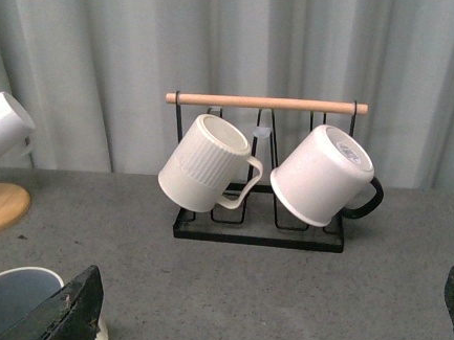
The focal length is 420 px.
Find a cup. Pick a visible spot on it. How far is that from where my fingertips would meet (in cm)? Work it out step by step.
Where the fingertips would meet: at (264, 276), depth ≈ 10.0 cm
Cup: at (213, 151), depth ≈ 47.0 cm
Ahead = object depth − fingertip depth = 47.0 − 10.0 = 37.0 cm
Right of the fingertips ≈ -2.8 cm
Down from the fingertips ≈ -5.8 cm
Distance = √(ahead² + right² + down²) = √(37.0² + (-2.8)² + (-5.8)²) = 37.6 cm
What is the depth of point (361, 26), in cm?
57.0
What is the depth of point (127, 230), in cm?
57.6
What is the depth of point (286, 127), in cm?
57.6
